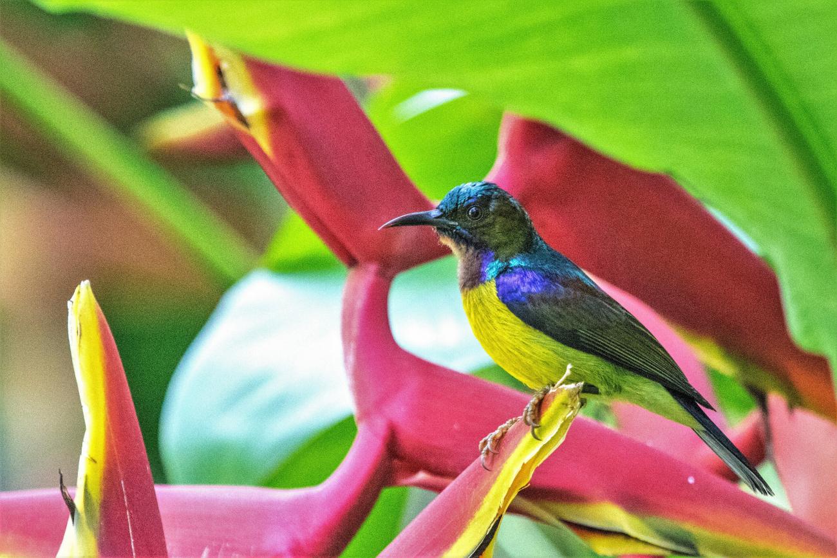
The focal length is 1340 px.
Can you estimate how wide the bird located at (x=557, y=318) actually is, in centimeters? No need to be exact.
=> Somewhere near 5 cm.
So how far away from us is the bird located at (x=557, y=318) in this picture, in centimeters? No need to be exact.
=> It's about 30 cm away.
